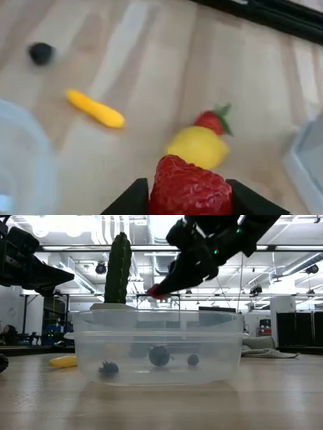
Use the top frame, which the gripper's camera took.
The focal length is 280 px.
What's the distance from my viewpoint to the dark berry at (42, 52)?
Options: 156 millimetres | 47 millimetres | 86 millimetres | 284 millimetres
284 millimetres
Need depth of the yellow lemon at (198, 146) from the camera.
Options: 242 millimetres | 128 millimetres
242 millimetres
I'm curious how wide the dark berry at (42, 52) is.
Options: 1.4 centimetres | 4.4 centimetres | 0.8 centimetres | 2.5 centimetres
2.5 centimetres
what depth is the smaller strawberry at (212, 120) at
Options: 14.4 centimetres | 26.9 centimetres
26.9 centimetres
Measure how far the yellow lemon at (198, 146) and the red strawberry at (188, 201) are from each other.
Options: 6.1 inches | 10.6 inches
6.1 inches
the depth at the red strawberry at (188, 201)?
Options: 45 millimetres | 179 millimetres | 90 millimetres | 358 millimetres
90 millimetres
